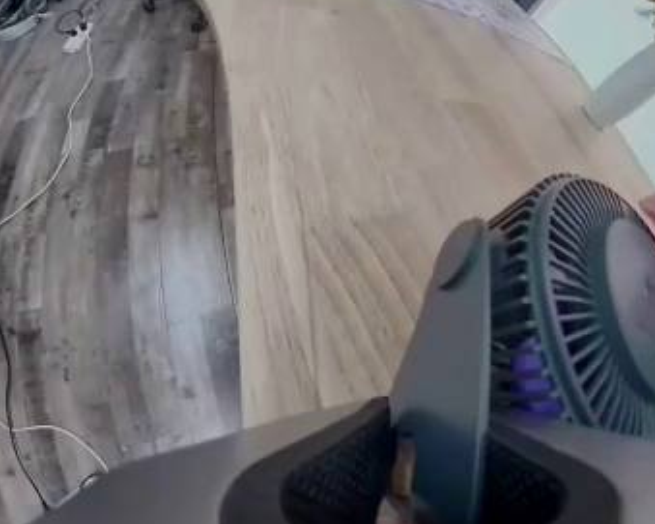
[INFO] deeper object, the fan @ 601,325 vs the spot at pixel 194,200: spot at pixel 194,200
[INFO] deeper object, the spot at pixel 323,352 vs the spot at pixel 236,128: spot at pixel 236,128
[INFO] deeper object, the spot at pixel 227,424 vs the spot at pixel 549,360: spot at pixel 227,424
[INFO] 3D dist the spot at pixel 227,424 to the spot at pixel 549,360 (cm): 88.8
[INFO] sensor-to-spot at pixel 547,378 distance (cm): 7.4
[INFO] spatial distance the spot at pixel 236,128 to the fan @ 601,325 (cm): 21.0
